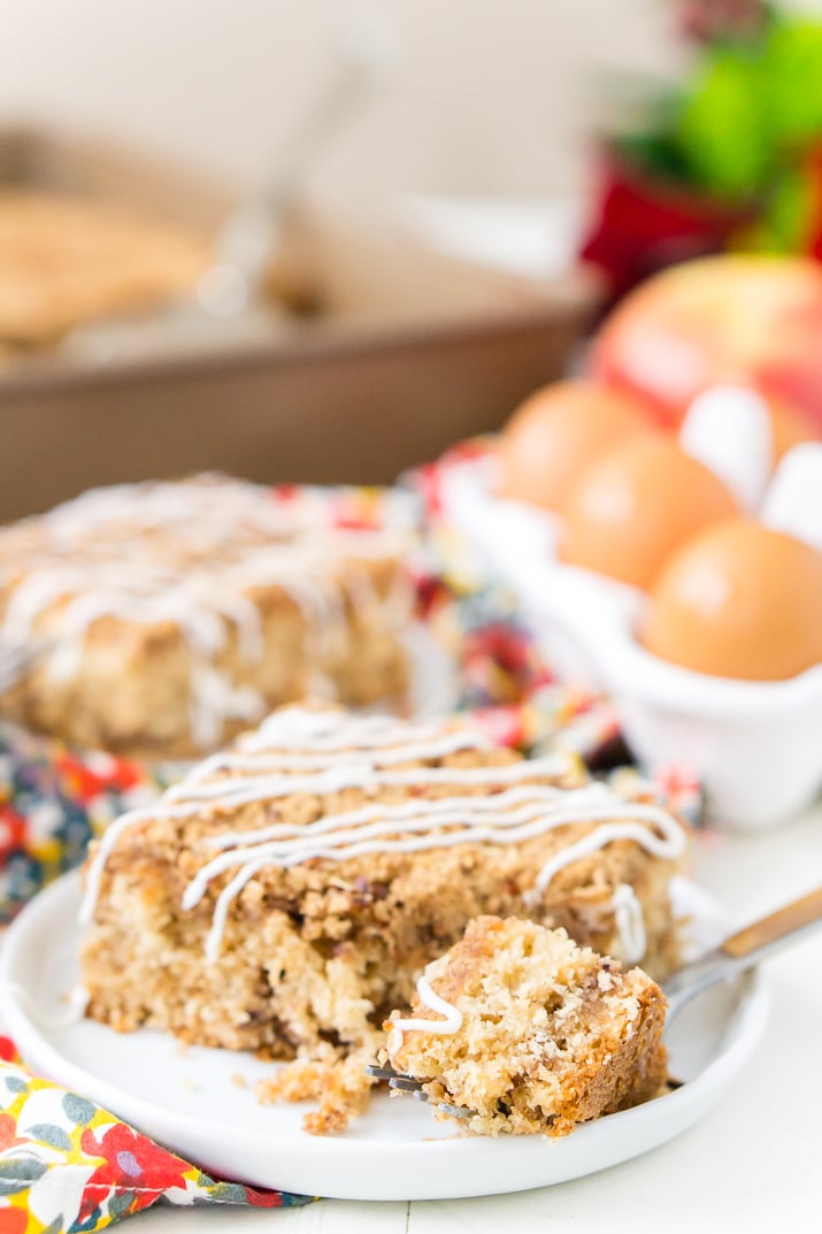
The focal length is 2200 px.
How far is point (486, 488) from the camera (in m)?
0.652
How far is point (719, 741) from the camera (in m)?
0.525
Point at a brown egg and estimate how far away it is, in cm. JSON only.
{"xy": [639, 510], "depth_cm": 56.4}
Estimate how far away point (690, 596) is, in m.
0.527
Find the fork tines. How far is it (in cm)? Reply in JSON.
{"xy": [413, 1088], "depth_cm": 40.4}
